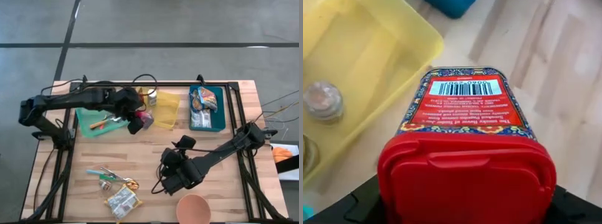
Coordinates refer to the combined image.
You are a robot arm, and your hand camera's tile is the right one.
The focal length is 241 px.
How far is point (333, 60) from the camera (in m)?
0.318
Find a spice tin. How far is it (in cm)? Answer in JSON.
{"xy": [467, 120], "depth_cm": 7.0}
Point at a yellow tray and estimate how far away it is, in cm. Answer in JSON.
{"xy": [378, 46], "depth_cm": 33.7}
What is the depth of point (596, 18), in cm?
45.4
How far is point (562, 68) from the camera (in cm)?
40.9
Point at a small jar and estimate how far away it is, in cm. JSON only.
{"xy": [323, 102], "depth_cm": 24.6}
